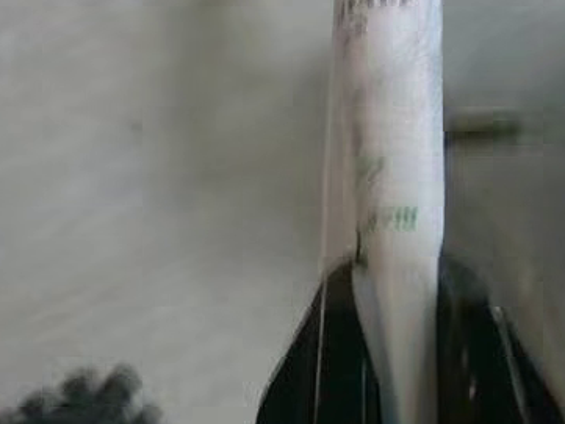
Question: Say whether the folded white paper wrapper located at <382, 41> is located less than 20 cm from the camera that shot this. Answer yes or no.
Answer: yes

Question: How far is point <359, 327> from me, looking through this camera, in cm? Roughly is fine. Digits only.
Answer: 9

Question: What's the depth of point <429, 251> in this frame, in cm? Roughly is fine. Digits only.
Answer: 10

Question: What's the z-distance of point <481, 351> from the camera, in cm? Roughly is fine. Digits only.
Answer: 8

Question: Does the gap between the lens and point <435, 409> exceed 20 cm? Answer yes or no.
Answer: no

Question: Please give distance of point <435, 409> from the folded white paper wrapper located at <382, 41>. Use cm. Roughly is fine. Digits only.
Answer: 7

